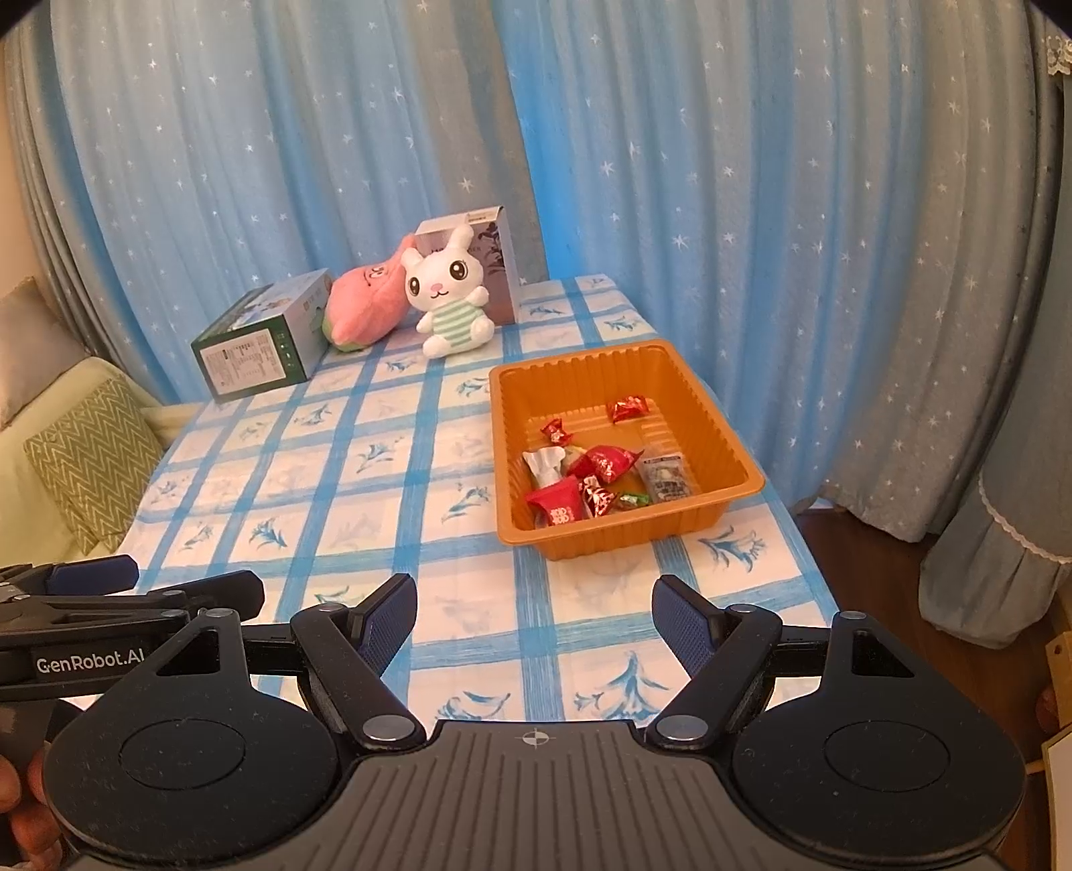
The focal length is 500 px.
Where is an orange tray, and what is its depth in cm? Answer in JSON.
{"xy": [571, 388], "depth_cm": 58.4}
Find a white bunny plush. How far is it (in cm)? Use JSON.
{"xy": [444, 285], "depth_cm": 69.1}
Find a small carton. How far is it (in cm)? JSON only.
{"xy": [269, 343], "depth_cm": 72.8}
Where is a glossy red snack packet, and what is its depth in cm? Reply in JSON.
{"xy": [560, 500], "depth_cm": 43.5}
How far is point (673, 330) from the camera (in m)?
1.00
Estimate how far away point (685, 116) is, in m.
0.71
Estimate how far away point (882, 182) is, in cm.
68.8
